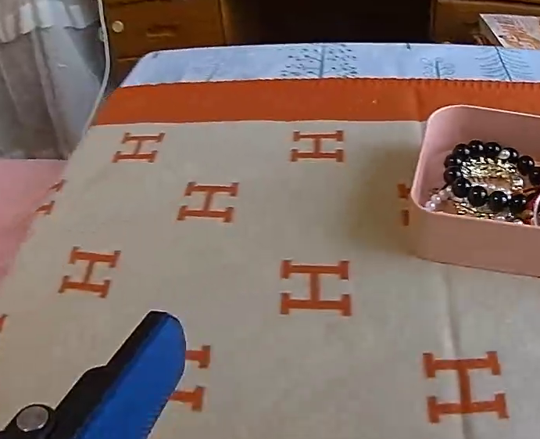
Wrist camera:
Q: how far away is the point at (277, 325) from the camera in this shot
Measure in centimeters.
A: 29.8 cm
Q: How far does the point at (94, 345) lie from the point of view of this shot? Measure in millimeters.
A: 306 mm
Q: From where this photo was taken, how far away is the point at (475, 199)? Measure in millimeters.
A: 313 mm
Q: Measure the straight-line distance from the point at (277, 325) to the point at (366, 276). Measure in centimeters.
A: 6.7 cm
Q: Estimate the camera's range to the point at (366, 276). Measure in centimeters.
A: 31.2 cm
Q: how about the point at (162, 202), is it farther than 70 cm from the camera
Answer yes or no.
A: no
